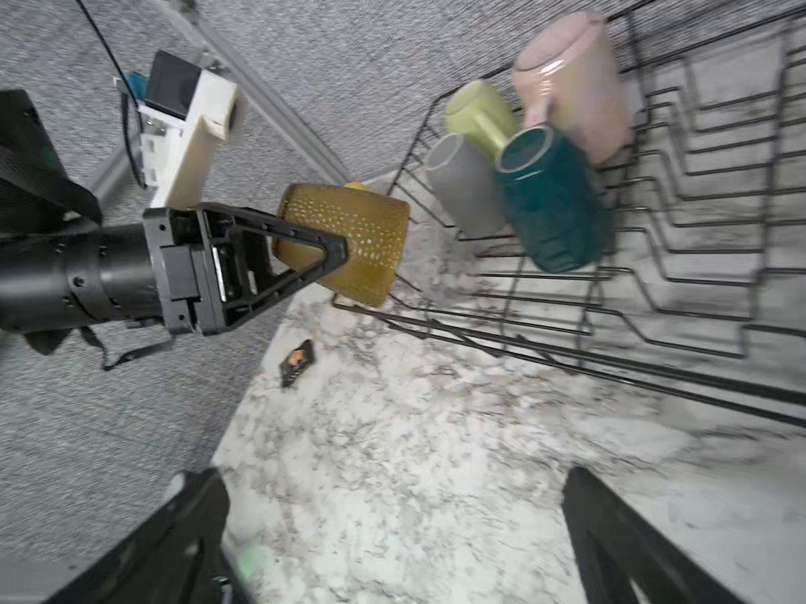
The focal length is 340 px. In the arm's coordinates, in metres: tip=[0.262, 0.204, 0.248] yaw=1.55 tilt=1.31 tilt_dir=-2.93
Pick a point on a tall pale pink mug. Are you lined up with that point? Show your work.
Tall pale pink mug: at (564, 71)
Where the gripper would land if lowered vertically: (625, 583)
Offset right in the image ≈ 0.121 m (measured parallel to the ground, though from here the point appears left of the landing spot)
Offset up in the image ≈ 0.312 m
Image right, in the arm's axes = (cos(yaw), sin(yaw)) = (cos(1.55), sin(1.55)) = (0.021, 1.000)
Image up, in the arm's axes = (-sin(yaw), cos(yaw)) = (-1.000, 0.021)
Move = offset right · image right + offset up · image up = 0.121 · (0.021, 1.000) + 0.312 · (-1.000, 0.021) = (-0.309, 0.128) m
Goal = tip + move = (0.262, 0.204) + (-0.309, 0.128) = (-0.047, 0.332) m
Length of the move = √((-0.309)² + 0.128²) = 0.334 m
Lined up (within 0.02 m)? 0.334 ≥ 0.02, so no
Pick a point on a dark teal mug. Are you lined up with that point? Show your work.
Dark teal mug: at (557, 215)
Where the gripper would land if lowered vertically: (625, 583)
Offset right in the image ≈ 0.065 m (measured parallel to the ground, though from here the point appears left of the landing spot)
Offset up in the image ≈ 0.203 m
Image right, in the arm's axes = (cos(yaw), sin(yaw)) = (cos(1.55), sin(1.55)) = (0.021, 1.000)
Image up, in the arm's axes = (-sin(yaw), cos(yaw)) = (-1.000, 0.021)
Move = offset right · image right + offset up · image up = 0.065 · (0.021, 1.000) + 0.203 · (-1.000, 0.021) = (-0.202, 0.069) m
Goal = tip + move = (0.262, 0.204) + (-0.202, 0.069) = (0.060, 0.273) m
Length of the move = √((-0.202)² + 0.069²) = 0.213 m
Lined up (within 0.02 m)? 0.213 ≥ 0.02, so no
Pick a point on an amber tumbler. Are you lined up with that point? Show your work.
Amber tumbler: at (367, 217)
Where the gripper would land if lowered vertically: (625, 583)
Offset right in the image ≈ -0.029 m
Offset up in the image ≈ 0.156 m
Image right, in the arm's axes = (cos(yaw), sin(yaw)) = (cos(1.55), sin(1.55)) = (0.021, 1.000)
Image up, in the arm's axes = (-sin(yaw), cos(yaw)) = (-1.000, 0.021)
Move = offset right · image right + offset up · image up = -0.029 · (0.021, 1.000) + 0.156 · (-1.000, 0.021) = (-0.157, -0.026) m
Goal = tip + move = (0.262, 0.204) + (-0.157, -0.026) = (0.105, 0.178) m
Length of the move = √((-0.157)² + (-0.026)²) = 0.159 m
Lined up (within 0.02 m)? 0.159 ≥ 0.02, so no
